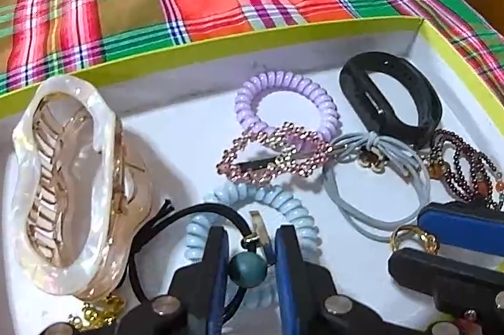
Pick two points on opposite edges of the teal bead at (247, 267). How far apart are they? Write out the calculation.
Actual size ≈ 1.4 cm
Edges: (247, 250), (247, 288)
Size in the image = 288 - 250 = 38 px
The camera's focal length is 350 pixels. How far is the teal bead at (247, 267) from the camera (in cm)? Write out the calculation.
Distance = focal length * actual size / size in the image = 350 * 1.4 / 38 = 12.9 cm
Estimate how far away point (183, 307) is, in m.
0.08
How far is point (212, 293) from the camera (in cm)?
8.5
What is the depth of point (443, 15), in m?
0.28
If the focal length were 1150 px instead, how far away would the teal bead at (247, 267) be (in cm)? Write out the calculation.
Distance = focal length * actual size / size in the image = 1150 * 1.4 / 38 = 42.4 cm
